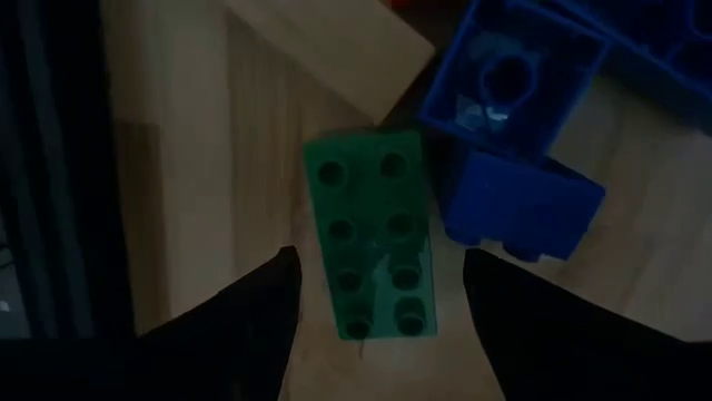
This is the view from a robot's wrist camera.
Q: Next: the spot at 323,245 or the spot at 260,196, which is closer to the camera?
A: I'd say the spot at 323,245.
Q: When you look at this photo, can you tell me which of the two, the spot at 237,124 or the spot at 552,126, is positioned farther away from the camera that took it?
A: The spot at 237,124, by depth.
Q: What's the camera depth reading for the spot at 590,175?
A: The spot at 590,175 sits about 0.11 m away.
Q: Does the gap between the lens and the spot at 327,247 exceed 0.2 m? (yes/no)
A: no
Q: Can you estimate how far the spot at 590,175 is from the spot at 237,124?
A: Straight line: 0.11 m.
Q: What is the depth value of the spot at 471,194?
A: It's about 0.08 m away.
